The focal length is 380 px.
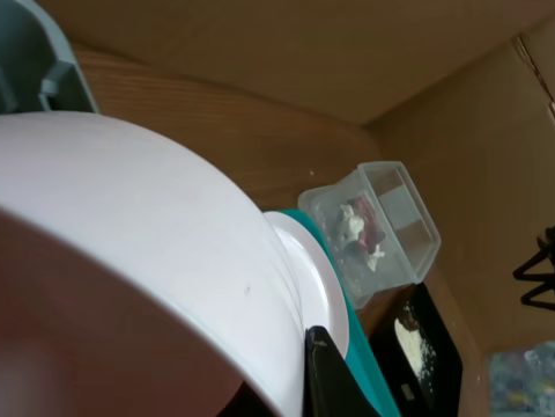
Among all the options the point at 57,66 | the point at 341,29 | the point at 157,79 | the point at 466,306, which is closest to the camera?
the point at 57,66

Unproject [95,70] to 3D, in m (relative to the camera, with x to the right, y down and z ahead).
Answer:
(-0.164, -0.125, 0.349)

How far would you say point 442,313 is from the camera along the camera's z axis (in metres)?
0.921

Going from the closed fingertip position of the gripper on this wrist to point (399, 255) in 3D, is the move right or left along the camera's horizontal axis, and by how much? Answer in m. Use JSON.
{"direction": "right", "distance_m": 0.158}

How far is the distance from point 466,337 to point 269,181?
2.748 feet

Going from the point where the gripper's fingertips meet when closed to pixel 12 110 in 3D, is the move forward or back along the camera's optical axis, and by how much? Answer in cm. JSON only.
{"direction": "forward", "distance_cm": 10.7}

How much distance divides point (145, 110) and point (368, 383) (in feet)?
1.372

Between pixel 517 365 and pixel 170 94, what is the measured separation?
1.196 m

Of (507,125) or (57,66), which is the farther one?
(507,125)

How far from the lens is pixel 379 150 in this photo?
45.37 inches

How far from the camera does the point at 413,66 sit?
0.774 m

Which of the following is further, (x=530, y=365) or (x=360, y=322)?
(x=530, y=365)

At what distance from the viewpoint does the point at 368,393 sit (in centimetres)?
46.6

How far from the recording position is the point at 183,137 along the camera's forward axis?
16.01 inches

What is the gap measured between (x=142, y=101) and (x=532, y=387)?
1259 millimetres

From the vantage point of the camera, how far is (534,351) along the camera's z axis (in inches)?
40.56

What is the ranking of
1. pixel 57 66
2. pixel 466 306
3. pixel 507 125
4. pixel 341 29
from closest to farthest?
1. pixel 57 66
2. pixel 341 29
3. pixel 507 125
4. pixel 466 306

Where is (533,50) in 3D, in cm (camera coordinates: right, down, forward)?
(65.0, -40.0, 90.7)

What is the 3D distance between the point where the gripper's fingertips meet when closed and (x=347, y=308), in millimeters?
425

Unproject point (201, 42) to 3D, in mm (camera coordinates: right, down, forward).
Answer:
(-81, -179, 410)

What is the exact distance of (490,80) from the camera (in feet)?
3.200

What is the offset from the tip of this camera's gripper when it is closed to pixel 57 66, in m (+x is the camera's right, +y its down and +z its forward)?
(-0.109, -0.101, 0.089)

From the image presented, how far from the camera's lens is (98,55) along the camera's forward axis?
360mm

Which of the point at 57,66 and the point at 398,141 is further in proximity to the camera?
the point at 398,141

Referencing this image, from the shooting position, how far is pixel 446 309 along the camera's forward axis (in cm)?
97.3

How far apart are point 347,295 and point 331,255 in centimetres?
6.2

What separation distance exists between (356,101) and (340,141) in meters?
0.100
